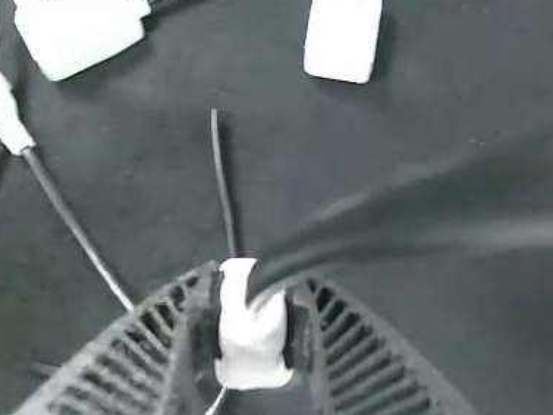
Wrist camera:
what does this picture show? it's a close view of a ribbed two-fingered gripper holding a small white piece over a dark surface with other white pieces and cords on it.
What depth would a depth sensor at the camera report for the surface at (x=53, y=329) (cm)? 27.1 centimeters
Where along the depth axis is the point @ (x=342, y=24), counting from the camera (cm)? 28.8 centimeters
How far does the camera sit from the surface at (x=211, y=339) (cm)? 12.1 centimeters
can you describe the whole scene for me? a gripper with two dark, ribbed fingers is pinching a small white piece at the bottom of the view, and a blurry dark cable sweeps in from the right in front of it. more white pieces lie around on a dark grey surface, along with some thin cords. the whole picture looks nearly black and white.
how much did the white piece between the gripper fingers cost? can't tell its price from a photo.
